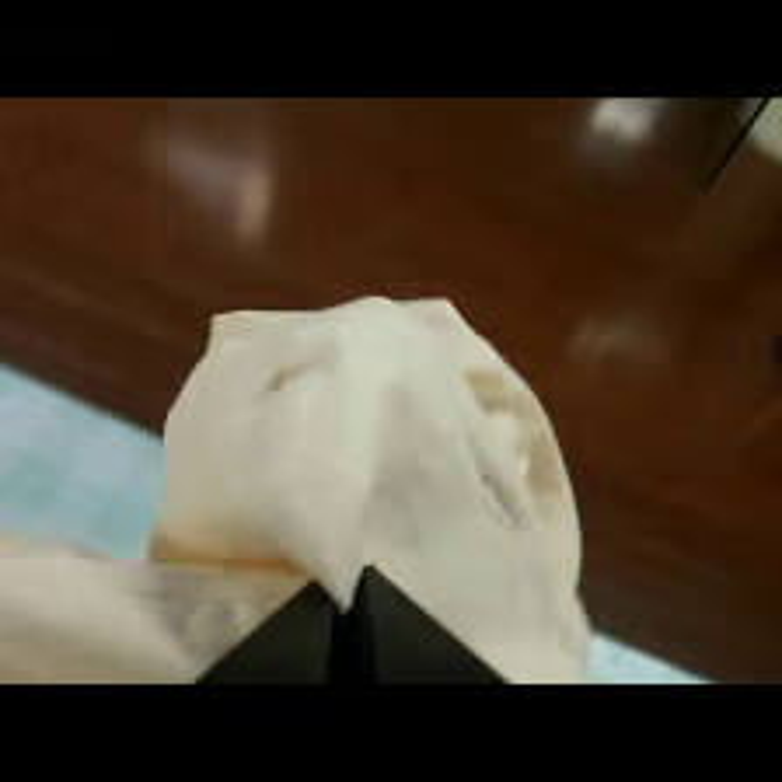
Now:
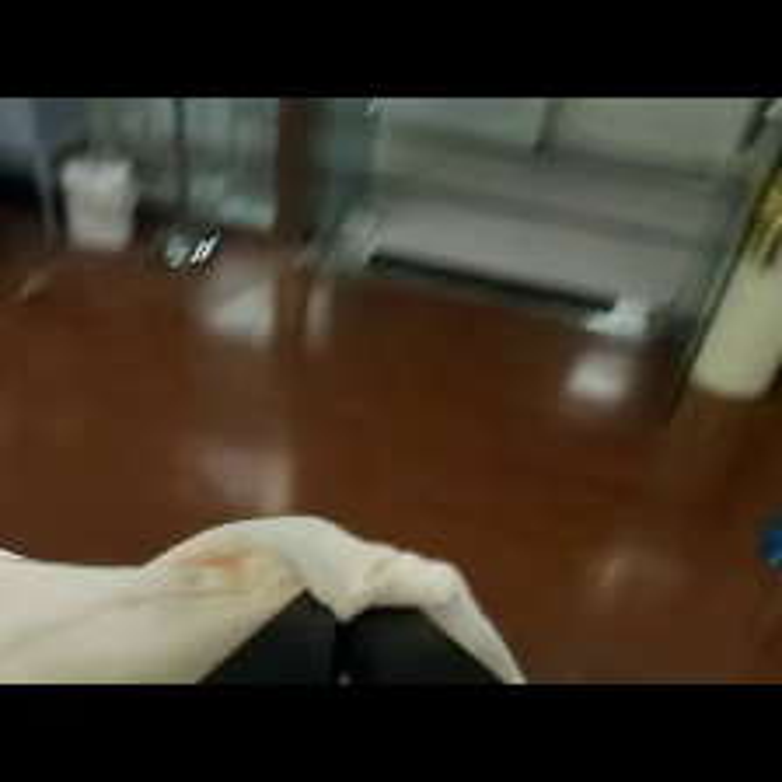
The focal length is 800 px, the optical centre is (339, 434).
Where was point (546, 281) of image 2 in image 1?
out of view
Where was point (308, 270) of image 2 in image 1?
out of view
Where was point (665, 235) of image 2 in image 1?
out of view
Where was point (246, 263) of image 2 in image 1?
out of view
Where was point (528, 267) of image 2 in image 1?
out of view
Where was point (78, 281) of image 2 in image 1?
out of view
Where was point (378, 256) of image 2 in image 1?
out of view
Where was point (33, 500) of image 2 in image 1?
out of view
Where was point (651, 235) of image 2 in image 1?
out of view
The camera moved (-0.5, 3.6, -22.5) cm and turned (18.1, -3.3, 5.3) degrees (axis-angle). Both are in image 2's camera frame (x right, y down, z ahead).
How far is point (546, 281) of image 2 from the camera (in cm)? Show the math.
Match in image 1: out of view, so can't triangulate
Estimated depth ≈ 147.5 cm
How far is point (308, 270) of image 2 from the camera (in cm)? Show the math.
Match in image 1: out of view, so can't triangulate
Estimated depth ≈ 146.5 cm
